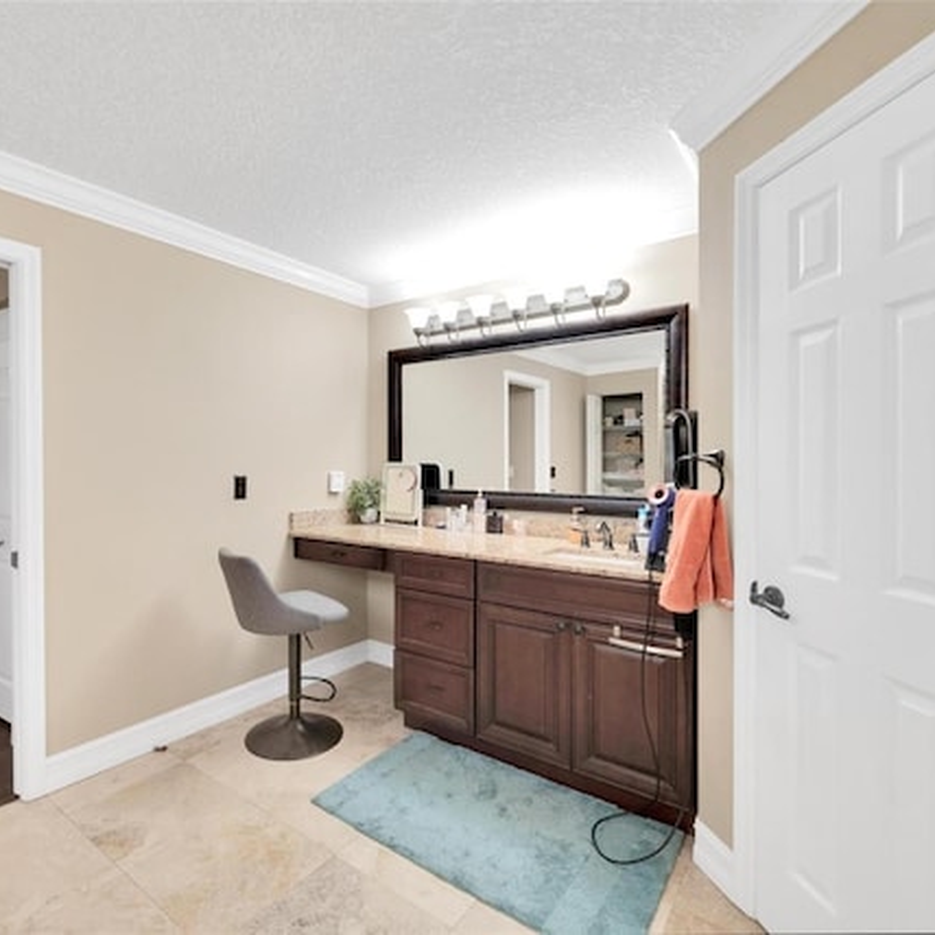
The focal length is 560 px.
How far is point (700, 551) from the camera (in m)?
1.61
